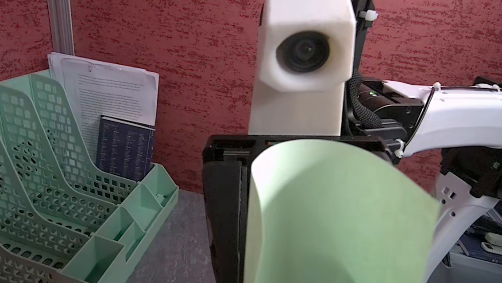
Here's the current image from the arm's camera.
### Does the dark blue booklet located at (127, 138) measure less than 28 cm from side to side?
yep

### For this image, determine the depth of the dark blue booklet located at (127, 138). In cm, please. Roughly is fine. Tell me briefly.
The camera sees the dark blue booklet located at (127, 138) at a depth of 70 cm.

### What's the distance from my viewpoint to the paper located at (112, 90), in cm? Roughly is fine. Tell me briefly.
The distance between the lens and the paper located at (112, 90) is 69 cm.

